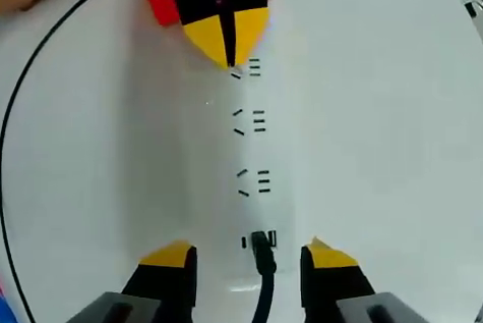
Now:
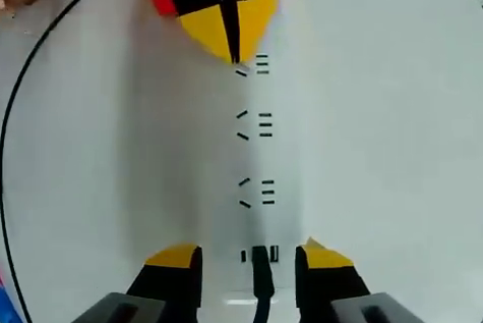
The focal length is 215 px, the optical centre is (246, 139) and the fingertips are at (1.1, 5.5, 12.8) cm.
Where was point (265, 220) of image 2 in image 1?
[262, 207]
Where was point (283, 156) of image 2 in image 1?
[276, 149]
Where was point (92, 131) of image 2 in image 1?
[89, 134]
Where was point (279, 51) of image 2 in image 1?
[269, 54]
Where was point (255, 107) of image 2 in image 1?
[249, 106]
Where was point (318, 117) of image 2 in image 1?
[307, 114]
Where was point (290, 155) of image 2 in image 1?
[282, 148]
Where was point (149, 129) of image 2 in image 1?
[149, 130]
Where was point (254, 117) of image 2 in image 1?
[249, 115]
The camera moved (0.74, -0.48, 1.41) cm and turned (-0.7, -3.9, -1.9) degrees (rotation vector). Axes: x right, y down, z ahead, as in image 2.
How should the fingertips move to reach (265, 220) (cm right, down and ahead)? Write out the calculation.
Match in image 1: (262, 207)
Lens distortion: too large to triangulate
Estimated depth ≈ 12.9 cm
Right of the camera ≈ 1.2 cm
Down from the camera ≈ 5.1 cm
From the fingertips = (right, down, depth) - fingertips = (1.2, 5.1, 12.9) - (1.1, 5.5, 12.8) = (0.1, -0.4, 0.1) cm
Is that point where the fingertips would close? yes
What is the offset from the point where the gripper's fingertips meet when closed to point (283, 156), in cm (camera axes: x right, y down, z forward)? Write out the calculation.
Match in image 1: (276, 149)
Lens distortion: small
Corrected for the turn = (276, 149) rotated by (0.7, 3.9, 1.9) degrees = (291, 148)
Shift in x = 291 - 283 = 8 px, too small to triangulate
Estimated depth ≈ 13.3 cm
Right of the camera = (x - centre x) * depth / focal length = (283 - 246) * 13.3 / 215 = 2.3 cm
Down from the camera = (y - centre y) * depth / focal length = (156 - 139) * 13.3 / 215 = 1.1 cm
From the fingertips = (right, down, depth) - fingertips = (2.3, 1.1, 13.3) - (1.1, 5.5, 12.8) = (1.2, -4.4, 0.5) cm
Is that point where the fingertips would close? no
